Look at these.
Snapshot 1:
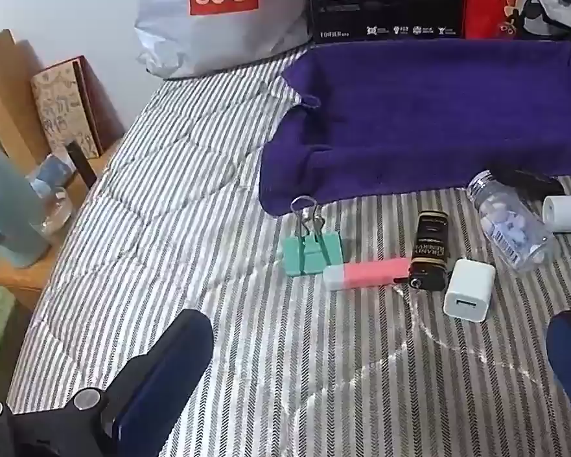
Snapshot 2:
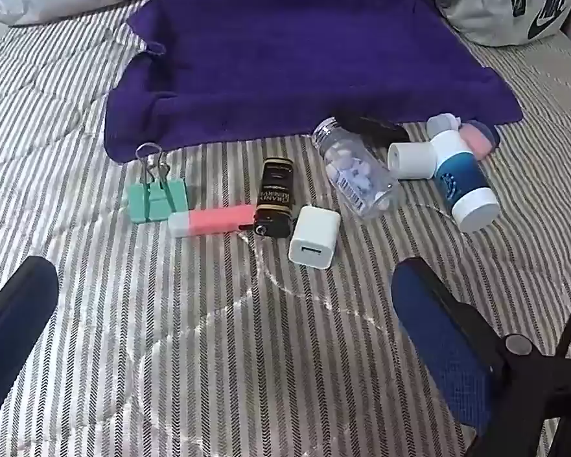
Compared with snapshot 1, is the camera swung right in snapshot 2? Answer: Yes.
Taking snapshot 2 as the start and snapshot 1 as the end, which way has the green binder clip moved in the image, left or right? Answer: Right.
